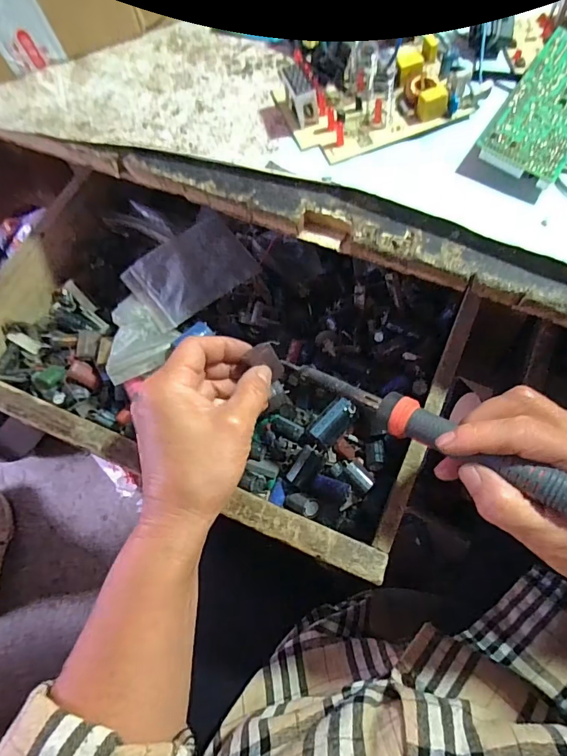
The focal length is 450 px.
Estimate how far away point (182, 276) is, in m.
0.39
